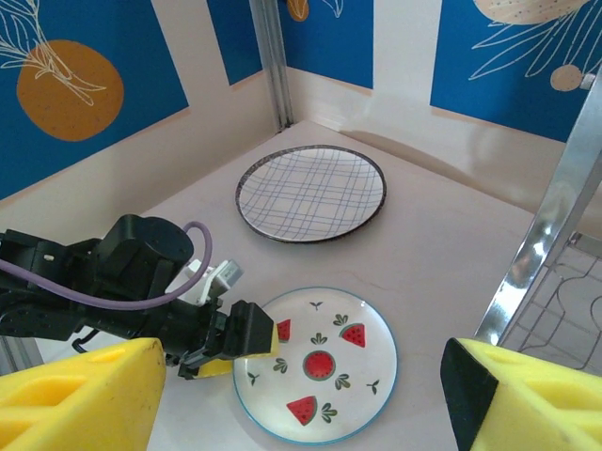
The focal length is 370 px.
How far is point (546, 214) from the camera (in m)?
0.266
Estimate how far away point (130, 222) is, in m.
0.316
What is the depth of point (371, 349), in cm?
47.3
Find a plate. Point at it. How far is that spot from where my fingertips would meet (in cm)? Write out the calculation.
Where the fingertips would meet: pixel (304, 357), depth ≈ 9.4 cm
Plate: pixel (312, 193), depth ≈ 66.5 cm
Ahead = object depth − fingertip depth = 66.5 − 9.4 = 57.1 cm
Right of the fingertips ≈ 2.3 cm
Down from the fingertips ≈ -9.2 cm
Straight-line distance = √(ahead² + right² + down²) = √(57.1² + 2.3² + (-9.2)²) = 57.9 cm
